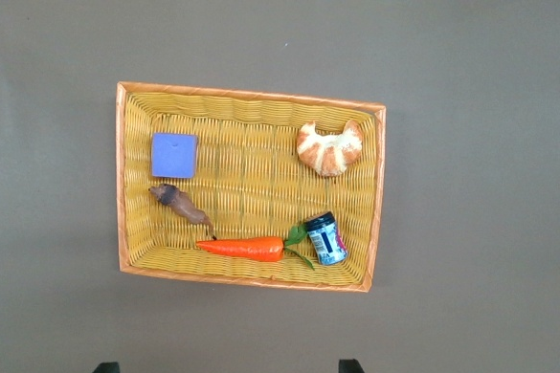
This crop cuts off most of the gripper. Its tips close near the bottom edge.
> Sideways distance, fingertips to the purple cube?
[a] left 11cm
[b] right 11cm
a
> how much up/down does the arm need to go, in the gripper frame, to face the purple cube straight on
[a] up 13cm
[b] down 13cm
a
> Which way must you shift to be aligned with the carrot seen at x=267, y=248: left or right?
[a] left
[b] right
b
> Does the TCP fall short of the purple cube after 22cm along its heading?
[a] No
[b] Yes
b
